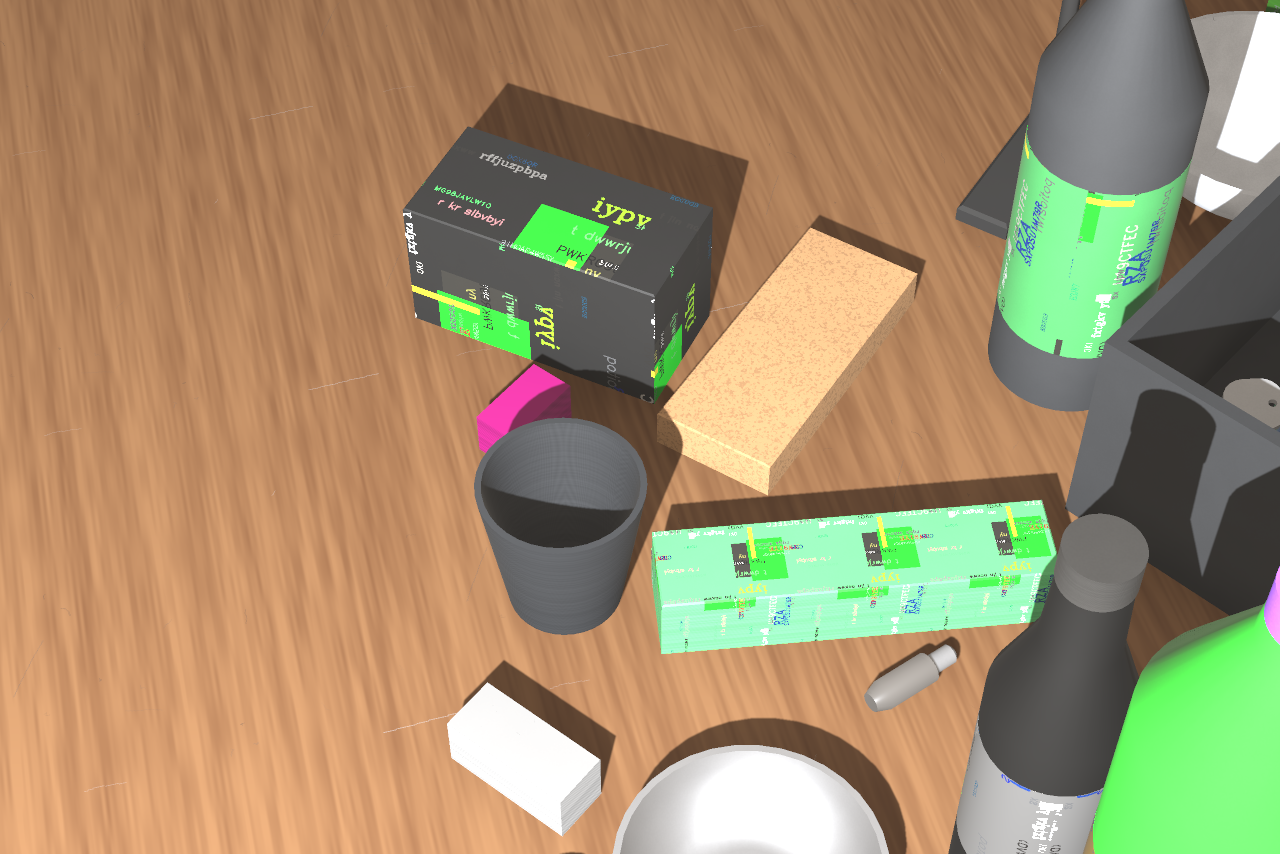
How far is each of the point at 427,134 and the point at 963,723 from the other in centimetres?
46.9

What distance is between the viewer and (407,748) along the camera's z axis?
96.7 cm

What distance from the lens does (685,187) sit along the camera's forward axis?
3.925ft

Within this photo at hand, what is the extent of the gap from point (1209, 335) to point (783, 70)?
32.2cm

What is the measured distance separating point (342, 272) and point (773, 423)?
0.839ft

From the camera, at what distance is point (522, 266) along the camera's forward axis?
106.3cm

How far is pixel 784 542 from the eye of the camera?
992mm

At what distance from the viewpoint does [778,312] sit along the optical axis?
3.625 ft

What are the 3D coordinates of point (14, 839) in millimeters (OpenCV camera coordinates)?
(-269, 178, 939)

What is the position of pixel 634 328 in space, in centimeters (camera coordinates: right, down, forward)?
(-0.3, -4.8, 105.9)

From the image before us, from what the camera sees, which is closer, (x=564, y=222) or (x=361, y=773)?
(x=361, y=773)

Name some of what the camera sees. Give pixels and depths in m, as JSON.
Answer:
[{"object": "block", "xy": [524, 405], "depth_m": 1.063}]

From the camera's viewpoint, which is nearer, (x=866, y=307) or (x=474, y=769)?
(x=474, y=769)

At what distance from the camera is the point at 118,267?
115.8 cm

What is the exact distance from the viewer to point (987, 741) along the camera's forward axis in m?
0.828

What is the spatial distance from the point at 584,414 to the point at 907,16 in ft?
1.180

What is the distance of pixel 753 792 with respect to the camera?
936mm

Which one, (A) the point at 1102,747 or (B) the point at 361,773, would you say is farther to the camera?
(B) the point at 361,773
